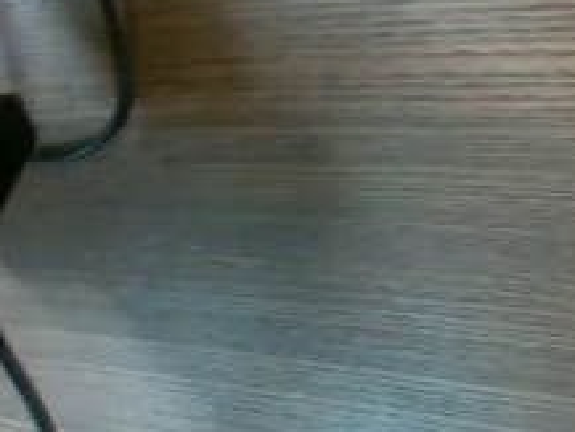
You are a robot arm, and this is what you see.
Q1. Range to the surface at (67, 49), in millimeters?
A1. Around 282 millimeters

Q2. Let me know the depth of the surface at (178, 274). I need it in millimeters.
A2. Around 288 millimeters

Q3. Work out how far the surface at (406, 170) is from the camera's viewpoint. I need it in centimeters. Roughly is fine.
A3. Around 24 centimeters

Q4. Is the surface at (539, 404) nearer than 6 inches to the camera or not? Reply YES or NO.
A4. NO

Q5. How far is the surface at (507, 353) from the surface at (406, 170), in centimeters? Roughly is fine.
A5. Around 6 centimeters

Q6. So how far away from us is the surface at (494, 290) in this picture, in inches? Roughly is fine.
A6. Around 9 inches

